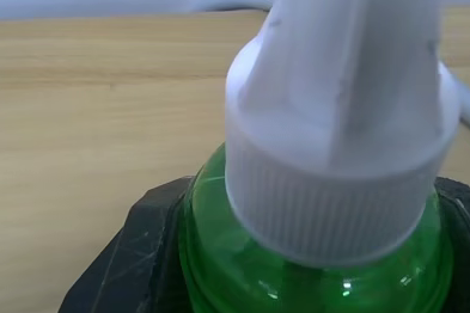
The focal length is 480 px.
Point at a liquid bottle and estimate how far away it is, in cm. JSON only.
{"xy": [317, 249], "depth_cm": 5.8}
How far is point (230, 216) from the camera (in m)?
0.065
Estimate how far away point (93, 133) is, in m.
0.123
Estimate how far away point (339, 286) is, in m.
0.062
